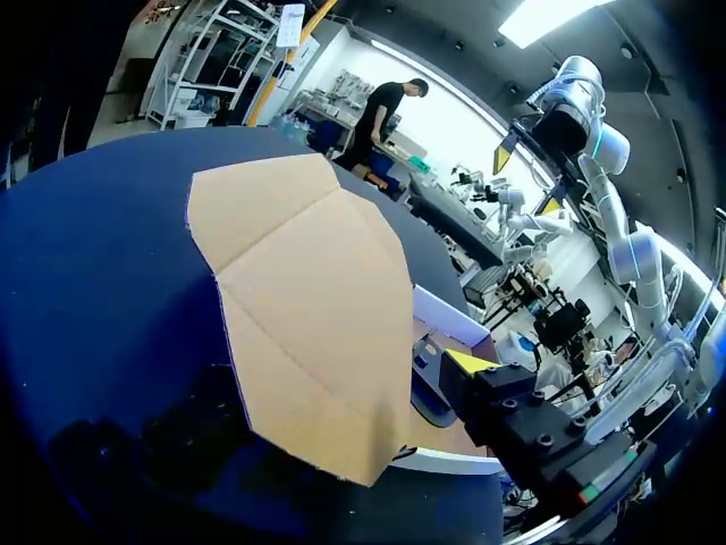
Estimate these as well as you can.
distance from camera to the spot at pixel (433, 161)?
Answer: about 4.32 metres
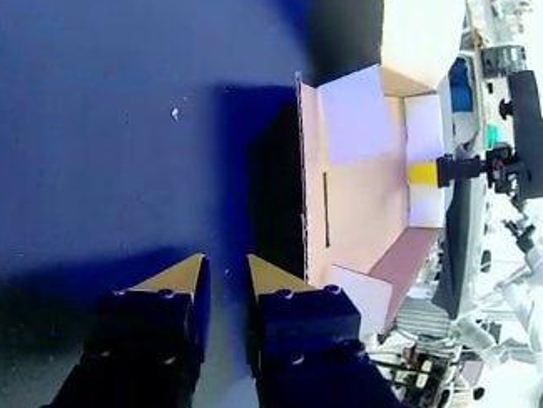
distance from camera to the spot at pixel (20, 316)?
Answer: about 0.08 metres
